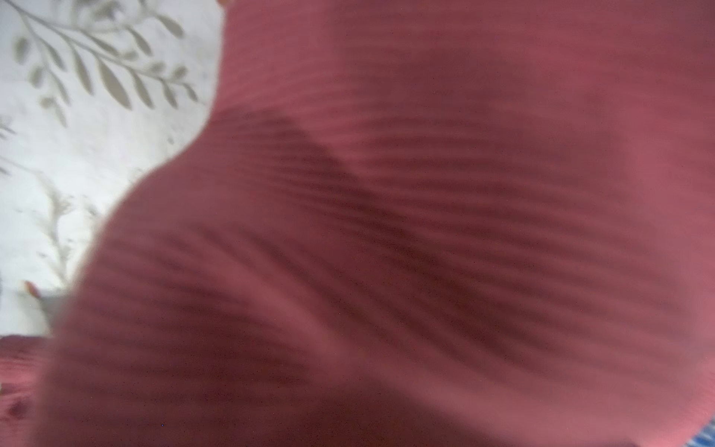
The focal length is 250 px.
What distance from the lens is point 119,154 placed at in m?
0.087

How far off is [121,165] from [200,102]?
0.038m

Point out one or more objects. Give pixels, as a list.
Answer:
- cloth (386, 231)

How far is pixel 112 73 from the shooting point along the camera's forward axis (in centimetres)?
7.9

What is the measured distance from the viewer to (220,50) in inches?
2.94

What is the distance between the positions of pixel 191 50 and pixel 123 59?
0.023 m

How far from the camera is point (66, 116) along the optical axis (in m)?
0.085

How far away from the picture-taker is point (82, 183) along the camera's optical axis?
0.299 ft

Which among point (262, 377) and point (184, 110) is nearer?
point (262, 377)

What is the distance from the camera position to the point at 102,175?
3.53 inches

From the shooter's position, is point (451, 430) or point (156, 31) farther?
point (156, 31)

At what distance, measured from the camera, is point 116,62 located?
0.078 m

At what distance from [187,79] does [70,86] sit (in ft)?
0.133

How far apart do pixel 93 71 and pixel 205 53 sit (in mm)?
39

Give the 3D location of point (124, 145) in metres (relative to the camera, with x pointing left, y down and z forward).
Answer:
(0.080, -0.025, 0.086)

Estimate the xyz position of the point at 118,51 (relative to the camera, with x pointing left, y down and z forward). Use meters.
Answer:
(0.073, -0.049, 0.077)

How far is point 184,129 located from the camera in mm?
83
